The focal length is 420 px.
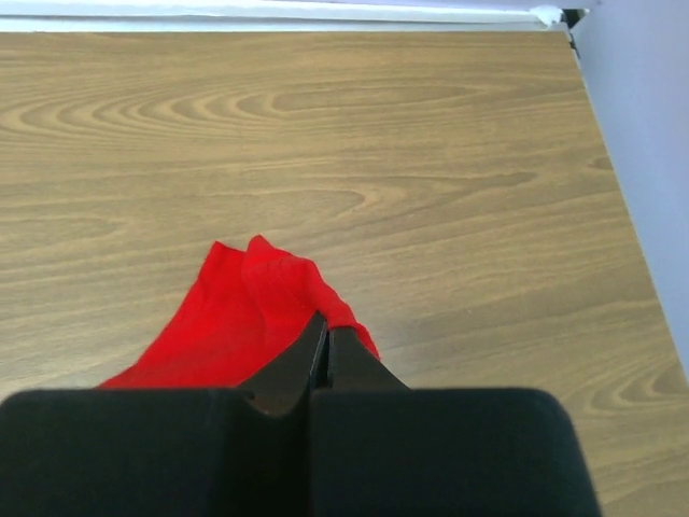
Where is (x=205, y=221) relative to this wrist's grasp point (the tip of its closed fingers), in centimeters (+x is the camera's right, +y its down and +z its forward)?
(-8.1, -4.4, 11.0)

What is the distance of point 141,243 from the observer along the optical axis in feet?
0.814

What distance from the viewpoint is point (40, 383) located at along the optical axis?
219 millimetres

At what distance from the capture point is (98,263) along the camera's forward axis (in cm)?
24.1

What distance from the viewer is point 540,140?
327 millimetres

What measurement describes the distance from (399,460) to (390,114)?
30.3 centimetres

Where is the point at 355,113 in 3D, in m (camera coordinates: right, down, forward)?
(0.006, -0.105, 0.301)

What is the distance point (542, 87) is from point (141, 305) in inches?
13.33

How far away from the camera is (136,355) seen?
232 mm

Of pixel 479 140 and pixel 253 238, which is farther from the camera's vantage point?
pixel 479 140

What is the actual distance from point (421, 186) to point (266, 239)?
0.113 metres

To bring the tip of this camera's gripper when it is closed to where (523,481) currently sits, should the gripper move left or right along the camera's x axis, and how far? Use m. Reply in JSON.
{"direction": "right", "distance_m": 0.018}

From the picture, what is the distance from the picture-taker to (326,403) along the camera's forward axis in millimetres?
33

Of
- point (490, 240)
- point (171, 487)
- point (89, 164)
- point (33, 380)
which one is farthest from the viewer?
point (490, 240)

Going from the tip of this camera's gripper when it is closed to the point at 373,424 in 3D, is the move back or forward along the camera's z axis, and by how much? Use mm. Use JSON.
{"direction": "back", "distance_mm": 117}

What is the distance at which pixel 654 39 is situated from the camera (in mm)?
333

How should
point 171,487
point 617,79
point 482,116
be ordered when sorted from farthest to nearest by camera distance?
1. point 617,79
2. point 482,116
3. point 171,487

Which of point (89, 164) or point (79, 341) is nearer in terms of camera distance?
point (79, 341)

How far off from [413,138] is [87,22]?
23.5 centimetres

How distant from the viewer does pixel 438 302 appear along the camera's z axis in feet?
0.900

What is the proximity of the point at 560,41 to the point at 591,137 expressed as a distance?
94 mm

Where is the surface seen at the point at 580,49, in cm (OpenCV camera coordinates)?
(22.2, -20.2, 39.8)

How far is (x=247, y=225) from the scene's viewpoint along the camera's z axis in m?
0.263

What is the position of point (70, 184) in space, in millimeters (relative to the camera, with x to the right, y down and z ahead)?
(-165, -45, 249)

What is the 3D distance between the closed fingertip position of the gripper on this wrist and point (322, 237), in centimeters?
12.7

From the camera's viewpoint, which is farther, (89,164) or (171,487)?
(89,164)

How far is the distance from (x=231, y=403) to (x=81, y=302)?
0.784ft
